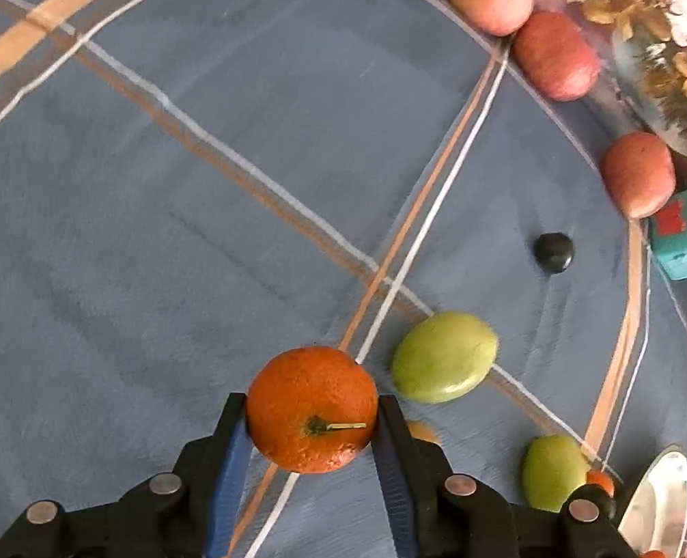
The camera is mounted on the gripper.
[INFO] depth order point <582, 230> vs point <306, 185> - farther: Point <582, 230>
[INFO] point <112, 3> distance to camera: 6.4 inches
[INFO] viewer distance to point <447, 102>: 9.7 inches
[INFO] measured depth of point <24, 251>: 5.1 inches
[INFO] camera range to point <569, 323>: 10.2 inches
